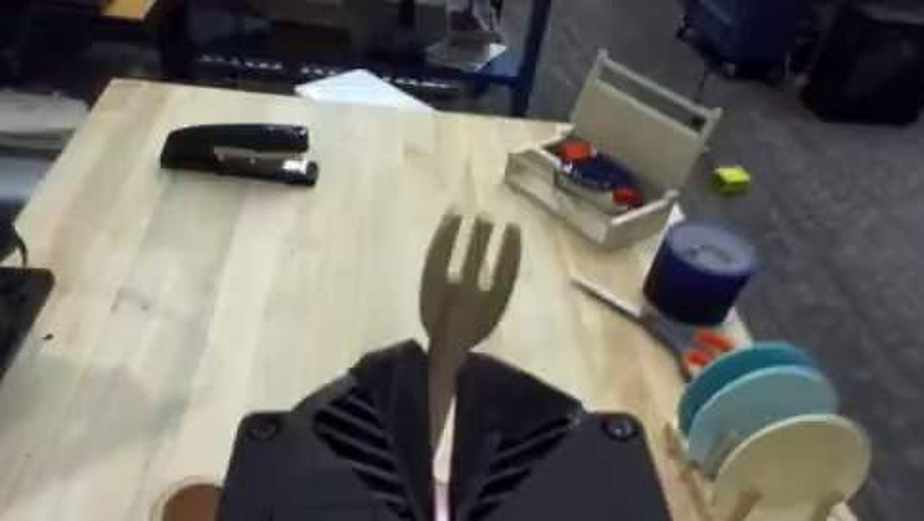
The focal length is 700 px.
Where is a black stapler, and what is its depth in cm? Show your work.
Pixel: (257, 152)
Edges: (167, 138), (303, 156)
Size in pixels = √((303 - 167)² + (156 - 138)²) = 137 px
Actual size ≈ 15.5 cm
Distance = focal length · actual size / size in pixels = 700 · 15.5 / 137 = 79.2 cm
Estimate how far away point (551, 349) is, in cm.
67.4
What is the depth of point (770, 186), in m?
2.78
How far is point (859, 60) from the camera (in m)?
3.04
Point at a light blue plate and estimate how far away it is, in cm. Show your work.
Pixel: (766, 355)
Edges: (678, 409), (794, 346)
Size in pixels = √((794 - 678)² + (409 - 346)²) = 132 px
Actual size ≈ 9.6 cm
Distance = focal length · actual size / size in pixels = 700 · 9.6 / 132 = 50.9 cm
